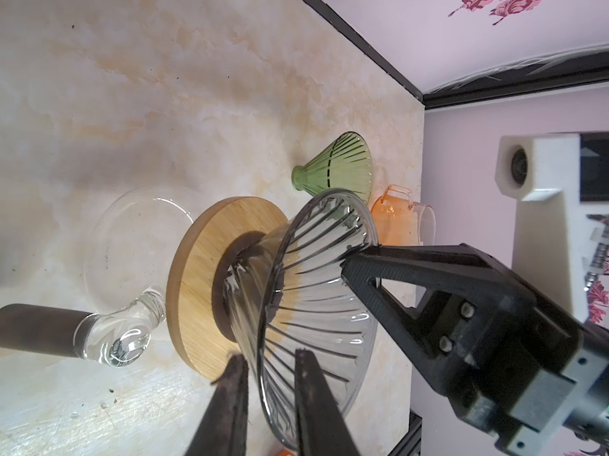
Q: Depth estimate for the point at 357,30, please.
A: 20.8 in
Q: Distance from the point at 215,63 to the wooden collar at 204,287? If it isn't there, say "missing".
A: 8.9 in
